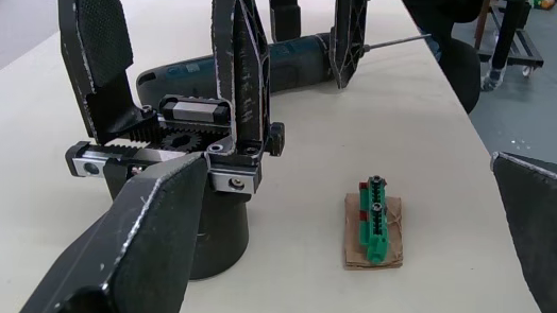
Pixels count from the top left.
Q: Any idea how wide the small green ribbed block at pixel <372, 191> is in metres?
A: 0.014m
